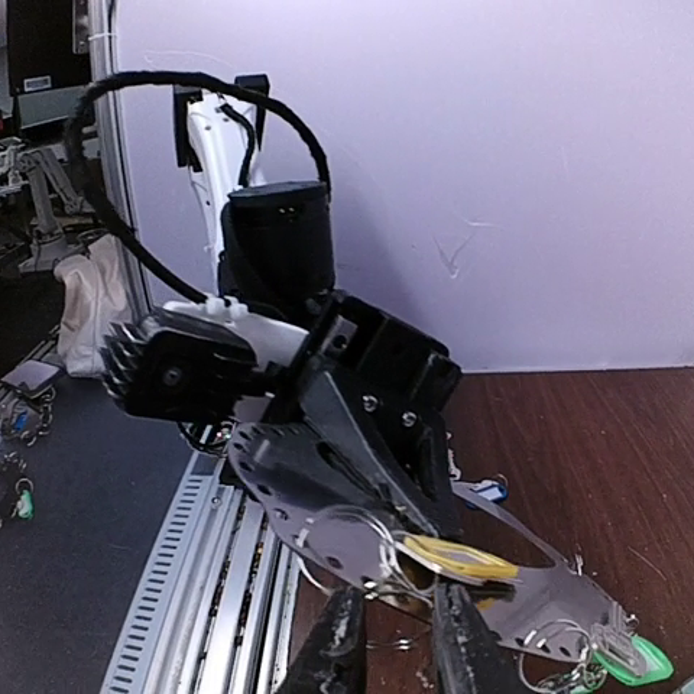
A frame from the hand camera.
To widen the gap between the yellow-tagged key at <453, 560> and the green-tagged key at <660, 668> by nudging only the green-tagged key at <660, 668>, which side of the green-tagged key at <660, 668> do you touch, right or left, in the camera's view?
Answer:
Left.
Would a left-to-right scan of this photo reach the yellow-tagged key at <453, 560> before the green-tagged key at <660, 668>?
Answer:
Yes.
